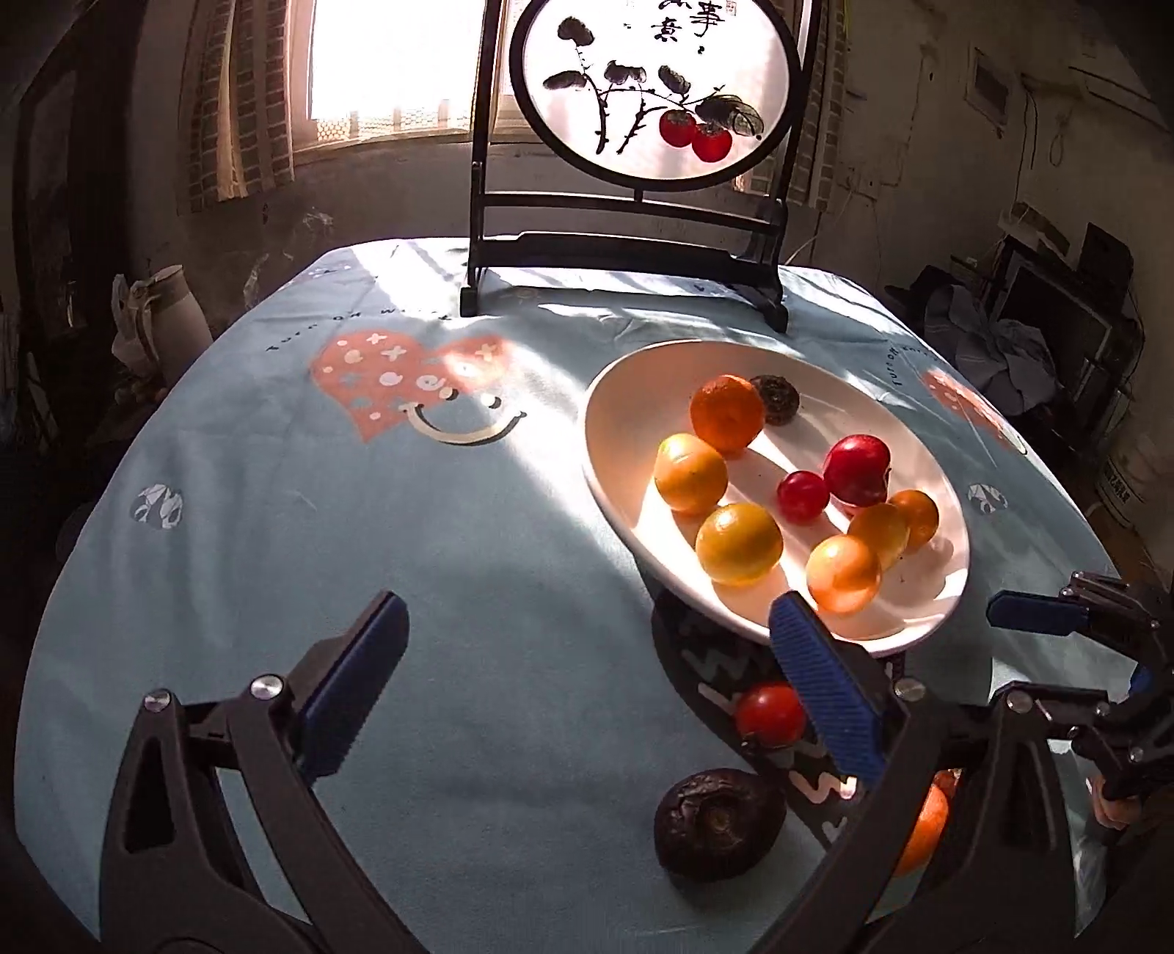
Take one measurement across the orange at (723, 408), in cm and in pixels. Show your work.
Real span ~ 4.4 cm
Edges: (701, 386), (753, 438)
Apparent span = sqrt((753 - 701)**2 + (438 - 386)**2) = 74 px
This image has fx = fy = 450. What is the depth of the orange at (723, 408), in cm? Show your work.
Distance from the camera = focal length * real span / apparent span = 450 * 4.4 / 74 = 26.8 cm
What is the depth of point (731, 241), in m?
1.034
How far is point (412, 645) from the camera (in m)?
0.168
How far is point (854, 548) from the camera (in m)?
0.178
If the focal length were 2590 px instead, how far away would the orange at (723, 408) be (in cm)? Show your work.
Distance from the camera = focal length * real span / apparent span = 2590 * 4.4 / 74 = 154.0 cm
